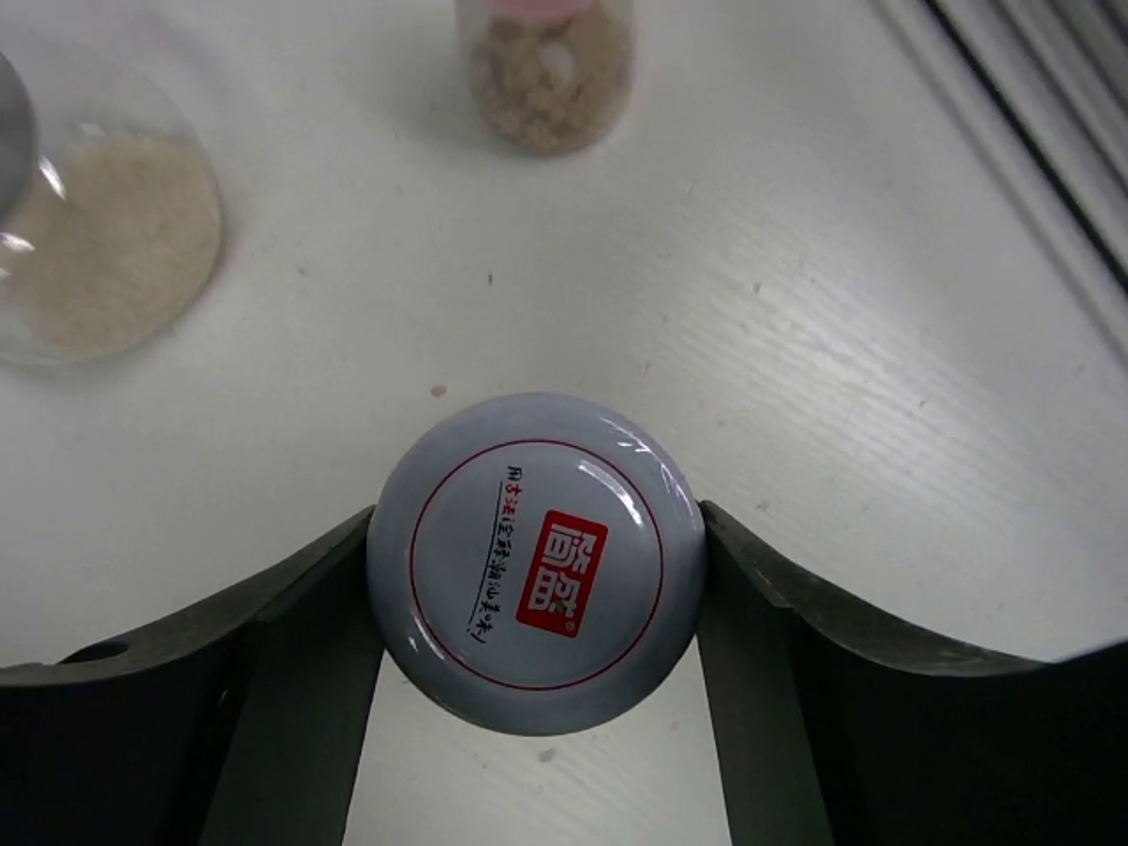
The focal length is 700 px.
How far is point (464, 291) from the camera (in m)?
0.26
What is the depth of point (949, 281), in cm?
26.1
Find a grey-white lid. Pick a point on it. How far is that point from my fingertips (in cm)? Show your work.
Where the fingertips would meet: pixel (543, 518), depth ≈ 14.9 cm
Grey-white lid: pixel (538, 529), depth ≈ 12.0 cm
Ahead = object depth − fingertip depth = 12.0 − 14.9 = -2.9 cm
Right of the fingertips ≈ 0.0 cm
Down from the fingertips ≈ -0.2 cm
Distance = √(ahead² + right² + down²) = √((-2.9)² + 0.0² + (-0.2)²) = 2.9 cm
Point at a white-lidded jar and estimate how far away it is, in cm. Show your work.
Pixel: (550, 62)
Edges: (469, 77), (631, 77)
Span in pixels = 631 − 469 = 162 px
Physical span ≈ 6.1 cm
Depth = focal length × physical span / span in pixels = 700 × 6.1 / 162 = 26.4 cm
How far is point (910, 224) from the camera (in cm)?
26.1
